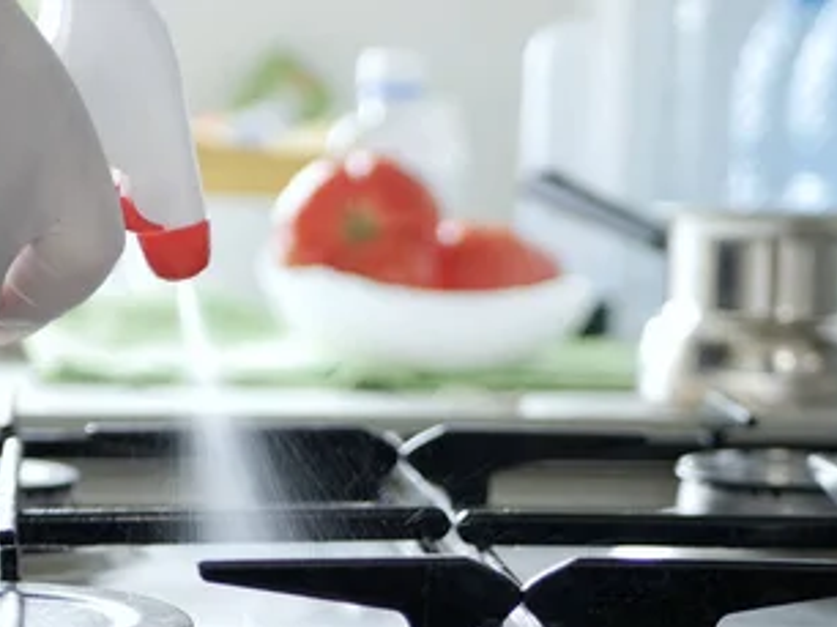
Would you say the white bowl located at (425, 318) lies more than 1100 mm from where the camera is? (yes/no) Yes.
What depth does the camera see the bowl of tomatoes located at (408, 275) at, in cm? 206.2 cm.
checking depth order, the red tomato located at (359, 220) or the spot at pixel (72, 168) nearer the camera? The spot at pixel (72, 168).
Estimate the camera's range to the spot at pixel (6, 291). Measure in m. 1.388 m.
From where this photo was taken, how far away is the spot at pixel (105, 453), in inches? 61.6 in.
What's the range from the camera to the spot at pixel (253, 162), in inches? 106.3 in.
